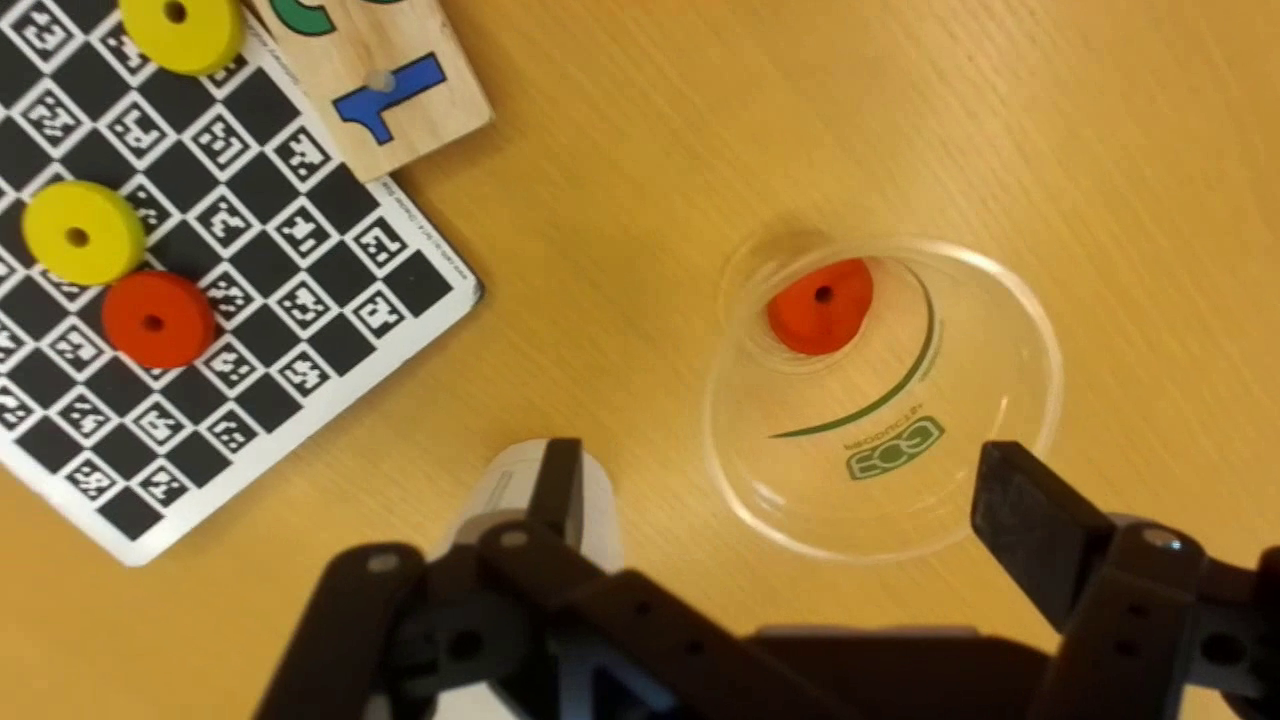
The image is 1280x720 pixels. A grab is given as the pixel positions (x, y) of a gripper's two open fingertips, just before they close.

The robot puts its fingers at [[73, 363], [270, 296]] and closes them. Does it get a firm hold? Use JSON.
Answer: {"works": true}

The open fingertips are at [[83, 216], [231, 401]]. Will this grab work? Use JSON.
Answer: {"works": false, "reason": "finger_hits_object"}

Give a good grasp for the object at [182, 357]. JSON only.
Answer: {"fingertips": [[23, 190], [219, 365]]}

